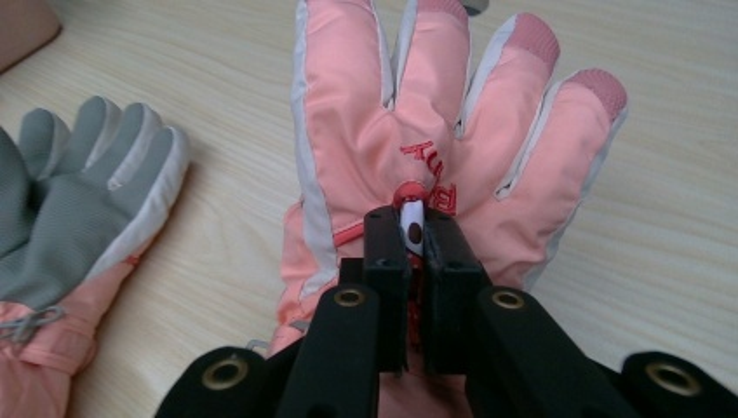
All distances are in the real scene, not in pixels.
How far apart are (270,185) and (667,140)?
0.245 m

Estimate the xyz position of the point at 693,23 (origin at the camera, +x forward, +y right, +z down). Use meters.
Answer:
(0.271, 0.234, -0.133)

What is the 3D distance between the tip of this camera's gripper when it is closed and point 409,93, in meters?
0.042

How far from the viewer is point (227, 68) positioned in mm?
304

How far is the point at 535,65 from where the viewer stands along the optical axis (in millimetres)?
126

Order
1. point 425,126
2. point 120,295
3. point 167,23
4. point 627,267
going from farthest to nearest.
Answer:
point 167,23, point 120,295, point 627,267, point 425,126

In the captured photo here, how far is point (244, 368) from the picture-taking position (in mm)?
55

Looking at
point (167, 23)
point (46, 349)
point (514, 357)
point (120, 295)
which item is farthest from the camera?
point (167, 23)

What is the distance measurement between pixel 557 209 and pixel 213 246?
0.187m

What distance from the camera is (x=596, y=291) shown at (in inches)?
7.38

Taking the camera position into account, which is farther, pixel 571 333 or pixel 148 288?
pixel 148 288

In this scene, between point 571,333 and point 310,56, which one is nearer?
point 310,56

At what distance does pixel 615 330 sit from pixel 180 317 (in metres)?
0.220

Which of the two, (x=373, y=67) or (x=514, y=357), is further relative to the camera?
(x=373, y=67)

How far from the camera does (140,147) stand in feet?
0.772

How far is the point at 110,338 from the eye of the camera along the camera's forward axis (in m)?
0.200

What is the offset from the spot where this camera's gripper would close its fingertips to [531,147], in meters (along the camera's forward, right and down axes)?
(0.002, 0.041, -0.025)

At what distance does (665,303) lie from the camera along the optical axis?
181 millimetres

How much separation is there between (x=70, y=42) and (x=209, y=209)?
25.9cm

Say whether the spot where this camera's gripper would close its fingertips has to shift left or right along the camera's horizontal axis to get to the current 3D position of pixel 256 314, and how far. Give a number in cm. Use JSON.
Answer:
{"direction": "left", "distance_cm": 6.8}

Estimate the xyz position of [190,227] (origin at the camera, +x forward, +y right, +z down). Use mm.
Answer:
(231, -109, 11)

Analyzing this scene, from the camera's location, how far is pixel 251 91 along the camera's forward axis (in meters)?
0.287

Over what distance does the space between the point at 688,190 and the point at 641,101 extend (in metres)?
0.069

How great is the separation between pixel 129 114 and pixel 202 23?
14.1cm

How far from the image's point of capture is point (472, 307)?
75mm

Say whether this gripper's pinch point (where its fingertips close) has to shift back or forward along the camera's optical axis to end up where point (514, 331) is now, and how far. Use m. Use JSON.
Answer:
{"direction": "back", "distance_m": 0.052}

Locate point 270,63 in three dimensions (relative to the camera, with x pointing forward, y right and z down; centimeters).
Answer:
(30.1, -7.8, -11.6)
